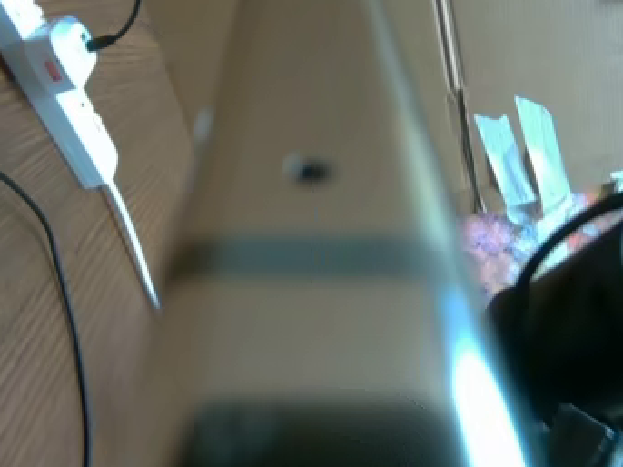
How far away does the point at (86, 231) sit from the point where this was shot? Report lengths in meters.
0.546 m
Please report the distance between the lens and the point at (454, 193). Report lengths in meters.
1.039 m
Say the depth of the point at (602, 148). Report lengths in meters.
1.004 m
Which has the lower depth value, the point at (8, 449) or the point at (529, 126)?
The point at (8, 449)
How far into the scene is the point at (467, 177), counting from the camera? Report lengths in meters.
1.026 m
